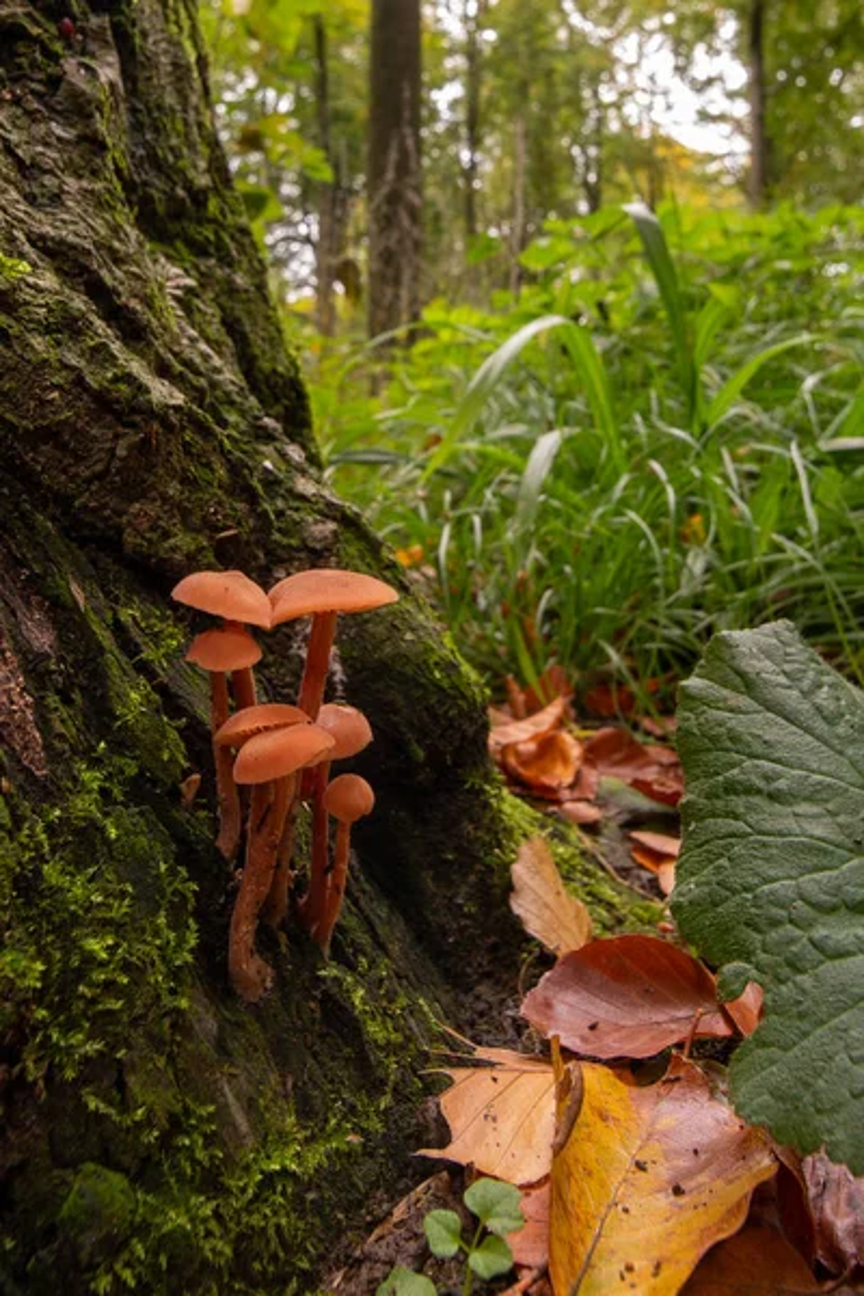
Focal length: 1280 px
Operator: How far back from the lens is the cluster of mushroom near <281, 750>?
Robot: 9.5 inches
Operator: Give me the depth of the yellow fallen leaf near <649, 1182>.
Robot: 9.7 inches
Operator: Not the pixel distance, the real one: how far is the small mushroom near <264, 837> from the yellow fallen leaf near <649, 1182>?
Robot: 4.0 inches
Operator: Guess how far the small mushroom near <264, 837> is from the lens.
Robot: 10.4 inches
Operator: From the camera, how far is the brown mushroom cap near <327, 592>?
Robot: 10.0 inches
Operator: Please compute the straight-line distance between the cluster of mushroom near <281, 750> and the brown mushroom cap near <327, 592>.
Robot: 1.3 inches
